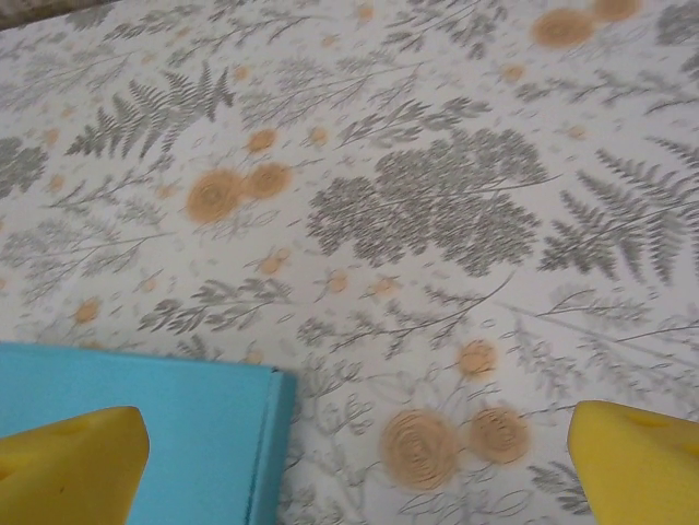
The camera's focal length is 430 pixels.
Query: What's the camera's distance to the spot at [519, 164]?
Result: 27 centimetres
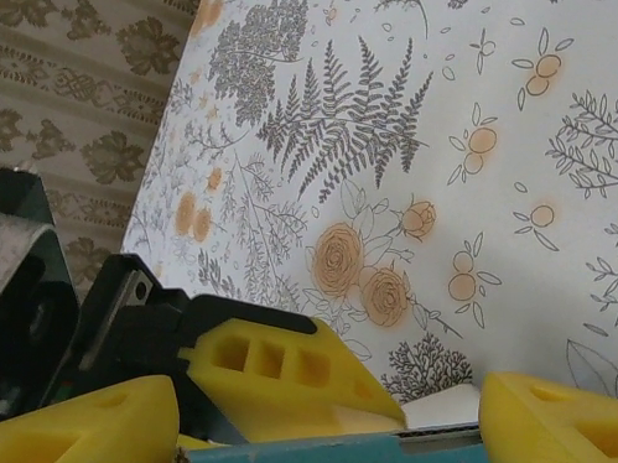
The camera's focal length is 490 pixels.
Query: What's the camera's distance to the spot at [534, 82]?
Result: 18 centimetres
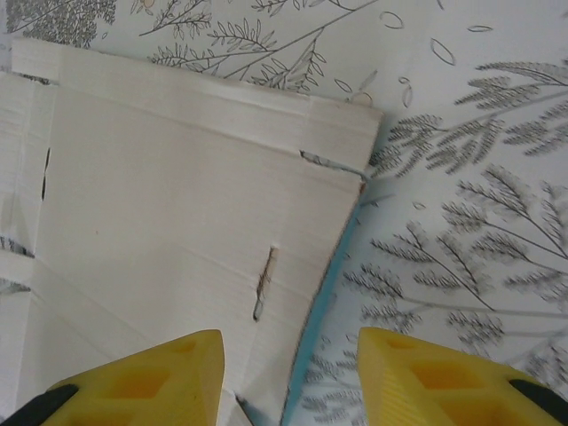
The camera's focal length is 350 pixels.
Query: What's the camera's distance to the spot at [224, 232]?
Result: 18 centimetres
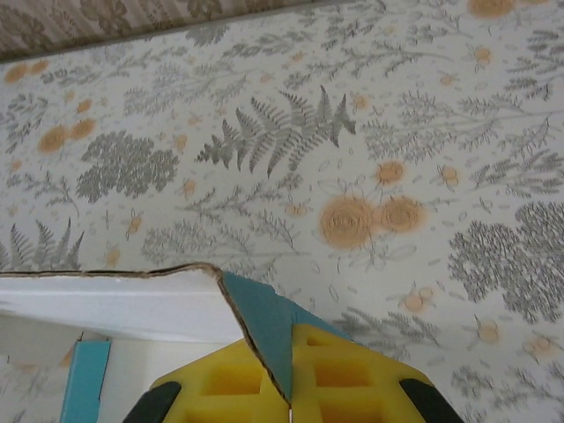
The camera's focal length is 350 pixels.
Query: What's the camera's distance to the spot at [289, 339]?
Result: 8 centimetres
